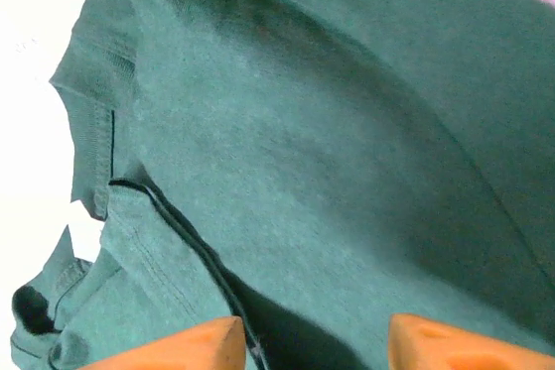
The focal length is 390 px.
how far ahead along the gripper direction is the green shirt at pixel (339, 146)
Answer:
44 mm
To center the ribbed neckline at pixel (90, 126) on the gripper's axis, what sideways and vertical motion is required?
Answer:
left: 111 mm, then up: 17 mm
